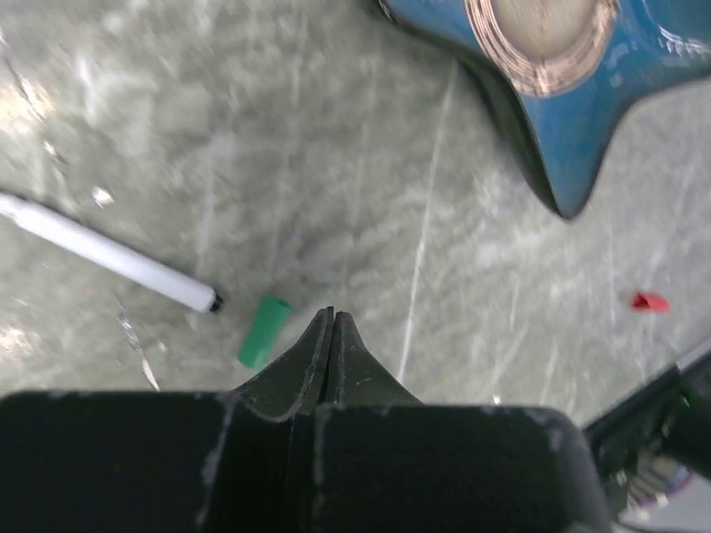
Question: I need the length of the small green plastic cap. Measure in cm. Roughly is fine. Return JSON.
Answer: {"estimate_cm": 3}

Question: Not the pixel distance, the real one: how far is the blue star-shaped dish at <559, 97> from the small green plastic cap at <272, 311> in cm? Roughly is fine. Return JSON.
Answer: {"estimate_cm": 18}

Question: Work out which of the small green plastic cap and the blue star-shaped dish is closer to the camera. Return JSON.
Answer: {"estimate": "small green plastic cap"}

